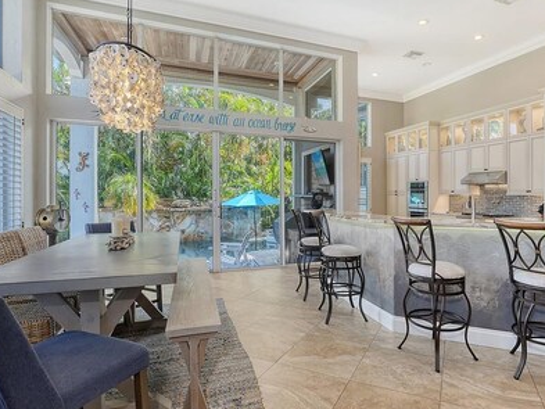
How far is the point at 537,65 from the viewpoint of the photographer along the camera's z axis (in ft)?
17.9

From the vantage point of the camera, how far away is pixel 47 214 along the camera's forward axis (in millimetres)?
3677

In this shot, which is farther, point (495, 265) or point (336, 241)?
point (336, 241)

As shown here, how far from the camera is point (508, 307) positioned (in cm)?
279

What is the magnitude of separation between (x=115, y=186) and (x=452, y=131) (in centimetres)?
610

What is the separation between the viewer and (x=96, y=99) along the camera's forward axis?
120 inches

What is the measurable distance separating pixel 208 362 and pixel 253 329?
699mm

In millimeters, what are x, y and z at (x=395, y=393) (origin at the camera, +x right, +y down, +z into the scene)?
(804, 1210, 2276)

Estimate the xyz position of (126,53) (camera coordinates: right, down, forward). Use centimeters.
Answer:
(-112, -119, 296)

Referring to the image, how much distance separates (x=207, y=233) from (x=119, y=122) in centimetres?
294

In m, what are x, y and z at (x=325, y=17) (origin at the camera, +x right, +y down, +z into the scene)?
(0.82, -2.82, 5.30)

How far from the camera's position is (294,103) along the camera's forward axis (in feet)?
20.3

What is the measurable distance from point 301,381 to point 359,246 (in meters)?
1.82

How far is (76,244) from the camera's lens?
125 inches

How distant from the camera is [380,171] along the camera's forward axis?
8.68 meters

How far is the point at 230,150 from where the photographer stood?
585cm

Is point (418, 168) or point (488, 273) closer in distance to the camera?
point (488, 273)

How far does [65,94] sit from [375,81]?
19.5ft

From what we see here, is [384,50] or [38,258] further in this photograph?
[384,50]

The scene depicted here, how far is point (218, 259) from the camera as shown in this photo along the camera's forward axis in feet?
19.0

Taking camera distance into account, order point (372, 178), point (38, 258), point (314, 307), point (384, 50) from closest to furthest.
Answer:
point (38, 258), point (314, 307), point (384, 50), point (372, 178)

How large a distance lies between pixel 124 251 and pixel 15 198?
239 centimetres

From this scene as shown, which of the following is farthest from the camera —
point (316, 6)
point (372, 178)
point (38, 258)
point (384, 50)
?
point (372, 178)
